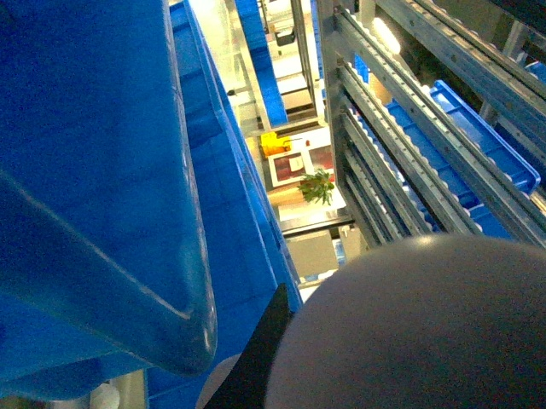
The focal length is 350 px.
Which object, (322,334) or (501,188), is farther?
(501,188)

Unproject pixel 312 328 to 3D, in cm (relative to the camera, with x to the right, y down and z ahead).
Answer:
(0.6, 2.2, 6.5)

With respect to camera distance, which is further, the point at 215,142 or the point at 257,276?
the point at 215,142

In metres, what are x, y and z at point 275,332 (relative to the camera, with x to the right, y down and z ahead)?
(-0.002, 0.033, 0.093)

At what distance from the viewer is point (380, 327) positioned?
0.058m

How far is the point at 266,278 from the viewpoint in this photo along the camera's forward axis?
0.399 metres

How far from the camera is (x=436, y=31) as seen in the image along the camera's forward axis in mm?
512

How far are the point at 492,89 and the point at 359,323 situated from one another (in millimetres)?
466

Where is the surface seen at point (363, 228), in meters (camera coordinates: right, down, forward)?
(0.299, 0.061, 1.241)

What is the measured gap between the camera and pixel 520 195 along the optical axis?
481 millimetres

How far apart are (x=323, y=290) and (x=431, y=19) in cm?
60.6

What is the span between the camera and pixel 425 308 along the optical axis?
5.7cm

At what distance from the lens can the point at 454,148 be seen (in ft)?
1.736

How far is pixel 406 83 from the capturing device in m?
0.631

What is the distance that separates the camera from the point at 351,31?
0.799 m

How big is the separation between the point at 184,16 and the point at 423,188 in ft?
2.043

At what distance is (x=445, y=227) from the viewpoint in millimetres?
719

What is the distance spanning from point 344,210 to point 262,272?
3.054 ft

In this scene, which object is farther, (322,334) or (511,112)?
(511,112)

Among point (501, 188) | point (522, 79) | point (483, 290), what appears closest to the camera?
point (483, 290)

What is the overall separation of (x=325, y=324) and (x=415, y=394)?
0.064ft

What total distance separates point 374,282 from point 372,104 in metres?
0.838

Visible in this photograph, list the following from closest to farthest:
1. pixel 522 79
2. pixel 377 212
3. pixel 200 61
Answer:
pixel 522 79 → pixel 200 61 → pixel 377 212
